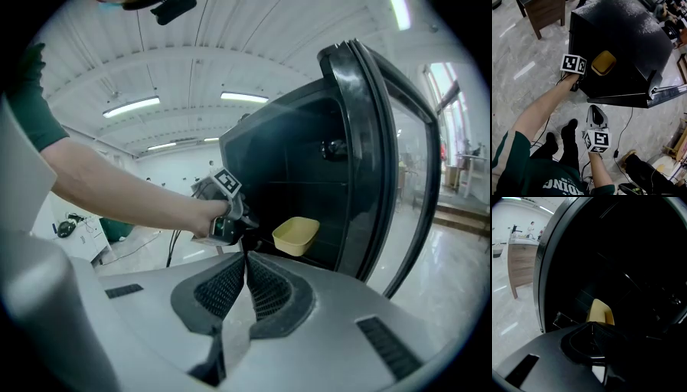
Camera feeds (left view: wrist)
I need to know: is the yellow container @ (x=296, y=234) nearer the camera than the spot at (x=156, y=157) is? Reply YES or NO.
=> YES
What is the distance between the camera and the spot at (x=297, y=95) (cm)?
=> The depth is 14.2 cm.
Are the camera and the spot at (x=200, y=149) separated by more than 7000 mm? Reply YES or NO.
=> NO
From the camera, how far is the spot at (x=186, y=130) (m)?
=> The depth is 3.886 m.
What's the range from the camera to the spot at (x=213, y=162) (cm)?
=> 545.5 cm or so.
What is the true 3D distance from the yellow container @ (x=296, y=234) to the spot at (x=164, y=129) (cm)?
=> Roughly 477.2 cm.
